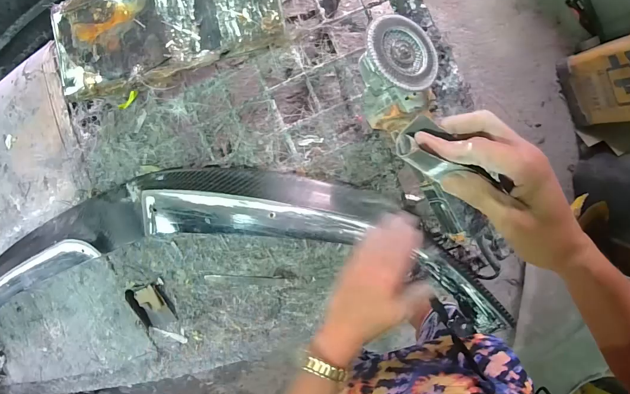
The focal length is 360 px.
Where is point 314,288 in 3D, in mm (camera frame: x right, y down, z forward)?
(-1, 130, 507)

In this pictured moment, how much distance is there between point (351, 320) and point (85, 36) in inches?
16.46

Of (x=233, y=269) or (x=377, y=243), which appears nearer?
(x=377, y=243)

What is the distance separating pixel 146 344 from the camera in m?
0.544

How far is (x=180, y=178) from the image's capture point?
47.4 cm

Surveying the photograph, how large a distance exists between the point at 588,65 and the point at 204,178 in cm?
140.8

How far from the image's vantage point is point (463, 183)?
0.232 m

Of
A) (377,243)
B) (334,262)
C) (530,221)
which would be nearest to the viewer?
(530,221)

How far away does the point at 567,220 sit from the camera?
8.16 inches

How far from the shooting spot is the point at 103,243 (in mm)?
485

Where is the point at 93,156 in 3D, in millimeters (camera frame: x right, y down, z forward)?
(-362, -55, 510)

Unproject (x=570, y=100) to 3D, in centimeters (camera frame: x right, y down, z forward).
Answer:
(110.3, -38.9, 124.8)

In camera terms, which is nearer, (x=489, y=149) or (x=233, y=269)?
(x=489, y=149)

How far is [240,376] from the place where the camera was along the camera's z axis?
1.448m

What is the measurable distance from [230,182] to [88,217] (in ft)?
0.847

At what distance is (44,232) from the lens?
50.4 cm

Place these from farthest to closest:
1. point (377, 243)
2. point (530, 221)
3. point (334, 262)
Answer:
1. point (334, 262)
2. point (377, 243)
3. point (530, 221)

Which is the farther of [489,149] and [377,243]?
[377,243]

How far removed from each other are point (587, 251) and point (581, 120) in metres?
1.408

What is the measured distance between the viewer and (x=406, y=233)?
0.426m

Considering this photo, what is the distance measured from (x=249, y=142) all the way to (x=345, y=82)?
154 mm

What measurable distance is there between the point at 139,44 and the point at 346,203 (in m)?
0.301

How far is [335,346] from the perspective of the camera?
394 mm
